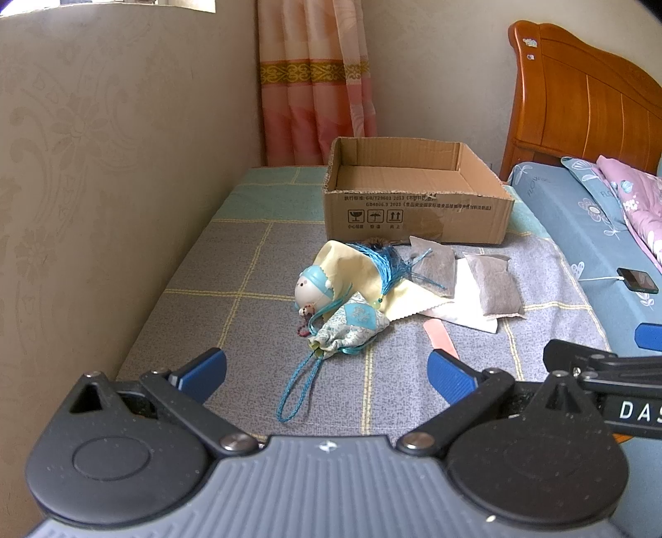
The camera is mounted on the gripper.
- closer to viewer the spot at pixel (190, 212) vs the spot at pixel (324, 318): the spot at pixel (324, 318)
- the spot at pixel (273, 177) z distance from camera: 572 millimetres
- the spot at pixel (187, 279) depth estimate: 365 millimetres
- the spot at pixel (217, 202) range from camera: 531 millimetres
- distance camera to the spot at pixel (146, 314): 330 millimetres
